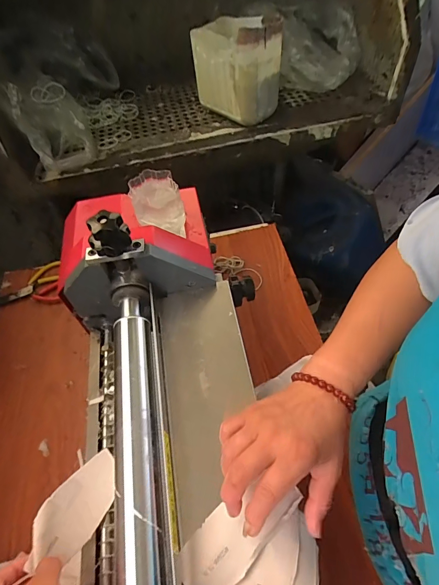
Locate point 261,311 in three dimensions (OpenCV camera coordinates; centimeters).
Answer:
(8.0, 3.5, 68.7)

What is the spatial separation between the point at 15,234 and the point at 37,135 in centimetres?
44.1

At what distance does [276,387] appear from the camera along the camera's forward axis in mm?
542

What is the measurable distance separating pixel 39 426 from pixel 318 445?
483 millimetres

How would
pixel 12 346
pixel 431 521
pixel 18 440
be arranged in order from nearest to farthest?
pixel 431 521, pixel 18 440, pixel 12 346

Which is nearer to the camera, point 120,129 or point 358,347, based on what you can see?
point 358,347

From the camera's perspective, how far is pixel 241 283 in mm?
524

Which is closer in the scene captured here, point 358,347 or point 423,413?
point 423,413

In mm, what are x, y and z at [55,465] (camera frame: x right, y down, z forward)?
(-254, 267, 556)

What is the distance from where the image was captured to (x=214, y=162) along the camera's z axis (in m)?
0.964

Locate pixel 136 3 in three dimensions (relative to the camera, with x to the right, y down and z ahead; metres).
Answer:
(-0.249, -0.864, 1.073)

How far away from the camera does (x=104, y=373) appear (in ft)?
1.556

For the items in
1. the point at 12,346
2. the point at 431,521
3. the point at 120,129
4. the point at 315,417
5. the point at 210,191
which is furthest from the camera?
the point at 210,191

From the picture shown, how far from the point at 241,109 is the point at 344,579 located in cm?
89.6

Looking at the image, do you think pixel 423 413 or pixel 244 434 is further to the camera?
pixel 244 434

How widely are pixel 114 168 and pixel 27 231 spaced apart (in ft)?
1.874

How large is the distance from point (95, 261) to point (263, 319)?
353 mm

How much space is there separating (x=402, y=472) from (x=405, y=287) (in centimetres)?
19.0

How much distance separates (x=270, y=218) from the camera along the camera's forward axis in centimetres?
132.0

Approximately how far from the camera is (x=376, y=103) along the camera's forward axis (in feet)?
2.923

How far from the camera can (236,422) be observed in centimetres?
34.3

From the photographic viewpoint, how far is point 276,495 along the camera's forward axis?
0.294 metres

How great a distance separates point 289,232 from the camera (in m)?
1.274
